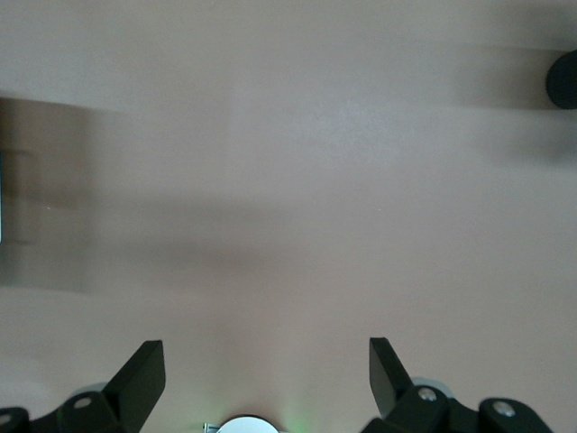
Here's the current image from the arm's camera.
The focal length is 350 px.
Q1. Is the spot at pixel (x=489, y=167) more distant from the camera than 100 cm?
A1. no

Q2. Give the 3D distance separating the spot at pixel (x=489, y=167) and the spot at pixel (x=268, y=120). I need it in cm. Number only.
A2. 40.8

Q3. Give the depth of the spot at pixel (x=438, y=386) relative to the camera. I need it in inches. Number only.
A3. 27.7

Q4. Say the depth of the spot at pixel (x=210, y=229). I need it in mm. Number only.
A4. 651

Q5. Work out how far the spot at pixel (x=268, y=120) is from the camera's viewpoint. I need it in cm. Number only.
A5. 61.4

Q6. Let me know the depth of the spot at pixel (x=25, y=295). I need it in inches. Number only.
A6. 26.7

